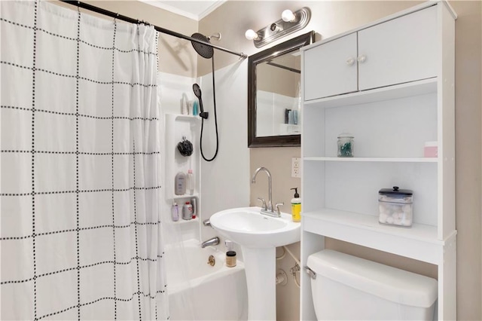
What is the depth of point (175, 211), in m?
2.309
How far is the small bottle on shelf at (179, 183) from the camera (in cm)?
246.3
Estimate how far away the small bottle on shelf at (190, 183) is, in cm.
252.9
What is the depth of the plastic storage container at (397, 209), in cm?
114.1
